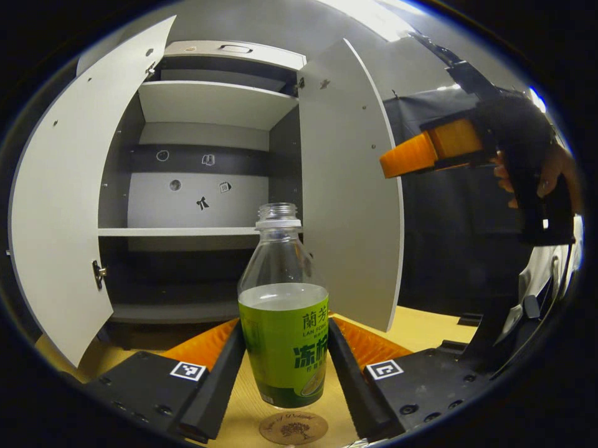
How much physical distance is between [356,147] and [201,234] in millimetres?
351

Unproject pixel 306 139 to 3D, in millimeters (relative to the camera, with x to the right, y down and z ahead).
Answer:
(23, -245, 464)

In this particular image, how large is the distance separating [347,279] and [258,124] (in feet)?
2.23

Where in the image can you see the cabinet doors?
(65, 205)

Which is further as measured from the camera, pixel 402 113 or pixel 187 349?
pixel 402 113

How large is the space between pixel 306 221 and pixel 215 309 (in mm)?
320

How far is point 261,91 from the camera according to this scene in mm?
460

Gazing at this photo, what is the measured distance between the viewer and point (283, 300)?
10.1 cm

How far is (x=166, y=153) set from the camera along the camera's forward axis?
1.737ft

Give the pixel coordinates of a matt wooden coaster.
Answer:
(293, 428)

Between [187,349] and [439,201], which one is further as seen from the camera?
[439,201]

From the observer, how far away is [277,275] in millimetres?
111

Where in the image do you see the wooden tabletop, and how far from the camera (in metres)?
[423, 330], 0.429 metres

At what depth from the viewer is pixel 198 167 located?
59.2 centimetres

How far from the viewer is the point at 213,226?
62.9cm

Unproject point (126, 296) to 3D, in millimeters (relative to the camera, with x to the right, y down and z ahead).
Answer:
(-452, 219, 343)

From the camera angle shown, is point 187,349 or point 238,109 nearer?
point 187,349

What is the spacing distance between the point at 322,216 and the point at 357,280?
0.17m

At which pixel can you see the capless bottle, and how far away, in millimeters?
(283,323), 97 millimeters

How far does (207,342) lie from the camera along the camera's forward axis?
91 millimetres

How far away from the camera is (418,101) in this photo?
881 millimetres
